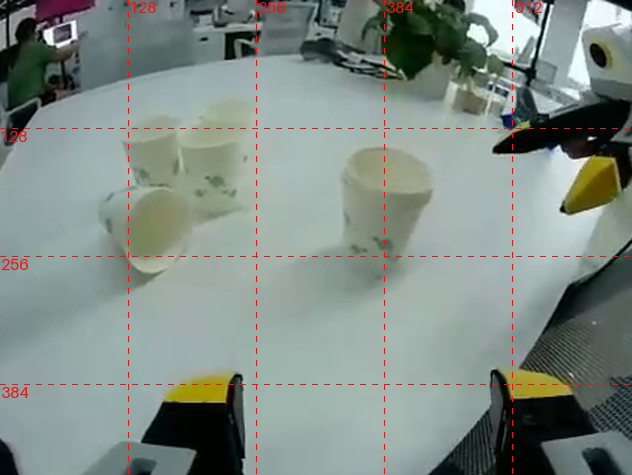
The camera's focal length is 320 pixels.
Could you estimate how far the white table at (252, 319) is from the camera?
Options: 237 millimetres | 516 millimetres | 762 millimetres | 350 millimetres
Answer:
237 millimetres
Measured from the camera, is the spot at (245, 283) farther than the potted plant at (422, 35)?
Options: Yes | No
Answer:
No
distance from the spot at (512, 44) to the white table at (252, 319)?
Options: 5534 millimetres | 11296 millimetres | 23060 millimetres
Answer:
5534 millimetres
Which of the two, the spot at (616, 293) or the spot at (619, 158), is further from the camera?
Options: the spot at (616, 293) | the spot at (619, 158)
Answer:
the spot at (616, 293)
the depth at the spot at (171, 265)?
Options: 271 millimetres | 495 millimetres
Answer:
271 millimetres
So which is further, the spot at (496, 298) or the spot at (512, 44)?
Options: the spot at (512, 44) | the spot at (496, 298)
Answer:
the spot at (512, 44)
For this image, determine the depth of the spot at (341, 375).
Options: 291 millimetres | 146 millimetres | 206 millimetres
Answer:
206 millimetres
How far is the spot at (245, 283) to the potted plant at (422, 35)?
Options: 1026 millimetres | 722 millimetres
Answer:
722 millimetres
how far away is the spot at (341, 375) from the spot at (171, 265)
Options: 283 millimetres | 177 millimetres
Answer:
177 millimetres
